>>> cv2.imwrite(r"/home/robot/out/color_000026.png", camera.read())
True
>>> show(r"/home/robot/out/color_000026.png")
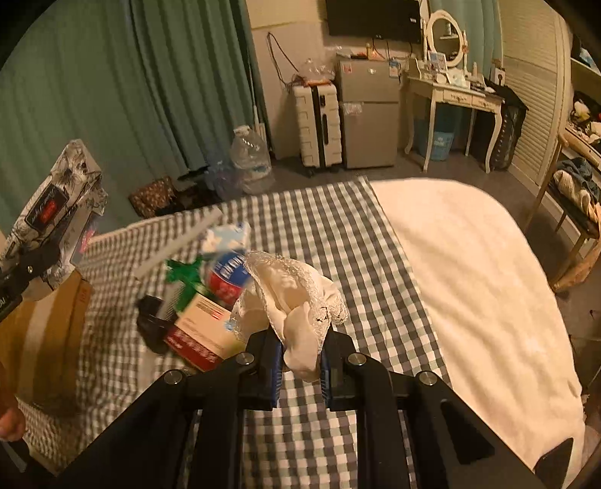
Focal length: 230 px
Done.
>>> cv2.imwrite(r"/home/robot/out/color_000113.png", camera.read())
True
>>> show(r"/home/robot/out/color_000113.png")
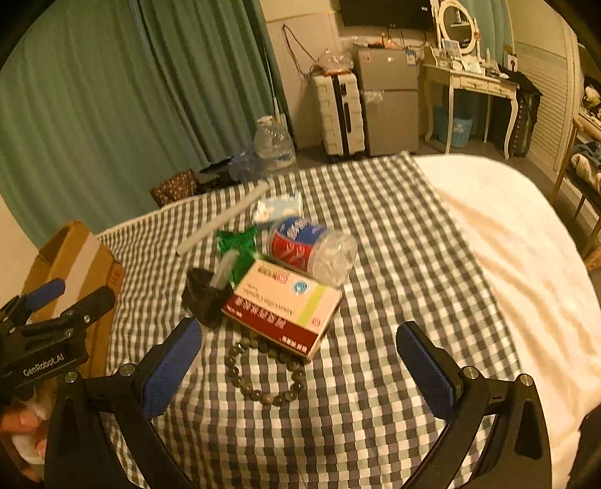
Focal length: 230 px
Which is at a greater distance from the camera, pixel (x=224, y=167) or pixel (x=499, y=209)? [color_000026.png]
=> Pixel (x=224, y=167) is the farther one.
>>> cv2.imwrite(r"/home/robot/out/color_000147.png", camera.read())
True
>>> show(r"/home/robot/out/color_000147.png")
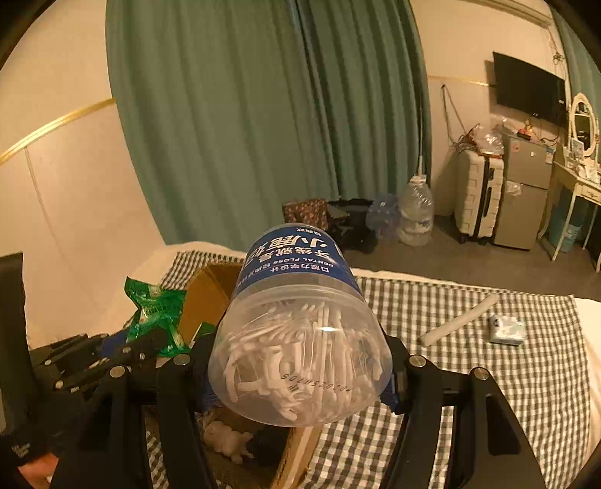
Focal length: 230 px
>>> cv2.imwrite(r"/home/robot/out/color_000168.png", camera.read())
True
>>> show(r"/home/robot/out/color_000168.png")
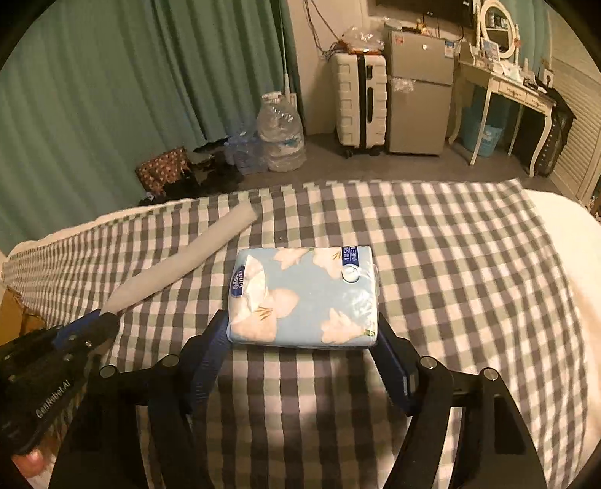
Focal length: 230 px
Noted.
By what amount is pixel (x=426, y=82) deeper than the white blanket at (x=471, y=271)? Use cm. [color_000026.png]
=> Looks like 83.3 cm.
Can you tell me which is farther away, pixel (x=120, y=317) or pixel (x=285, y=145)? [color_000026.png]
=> Pixel (x=285, y=145) is deeper.
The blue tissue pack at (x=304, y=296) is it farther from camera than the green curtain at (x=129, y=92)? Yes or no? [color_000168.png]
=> No.
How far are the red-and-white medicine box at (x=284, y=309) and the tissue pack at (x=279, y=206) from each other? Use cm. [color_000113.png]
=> approx 15.9 cm
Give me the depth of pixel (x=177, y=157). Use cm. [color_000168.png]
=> Estimated at 129.3 cm.
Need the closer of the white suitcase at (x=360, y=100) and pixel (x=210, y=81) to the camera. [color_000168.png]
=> I'd say the white suitcase at (x=360, y=100).
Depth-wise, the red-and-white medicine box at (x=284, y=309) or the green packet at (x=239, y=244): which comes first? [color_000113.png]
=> The red-and-white medicine box is closer.
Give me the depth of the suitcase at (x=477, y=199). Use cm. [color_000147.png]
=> The depth is 114.8 cm.
